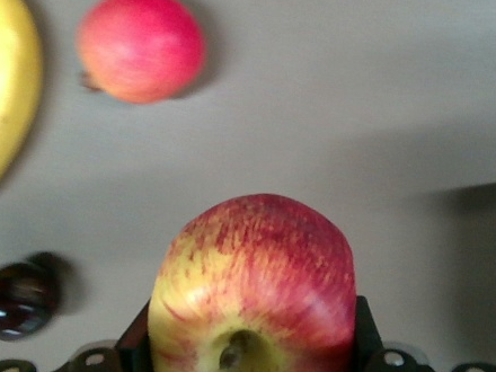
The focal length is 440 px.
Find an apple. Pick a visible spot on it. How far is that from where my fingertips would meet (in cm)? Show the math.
Where the fingertips would meet: pixel (256, 330), depth: about 16.4 cm
Apple: pixel (251, 311), depth: about 11.7 cm
Ahead = object depth - fingertip depth = 11.7 - 16.4 = -4.7 cm
Right of the fingertips: about 0.2 cm
Down from the fingertips: about -2.3 cm
Straight-line distance = sqrt(ahead^2 + right^2 + down^2) = sqrt((-4.7)^2 + 0.2^2 + (-2.3)^2) = 5.2 cm
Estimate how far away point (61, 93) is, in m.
0.34
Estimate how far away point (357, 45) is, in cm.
32.4
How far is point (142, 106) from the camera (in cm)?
34.1
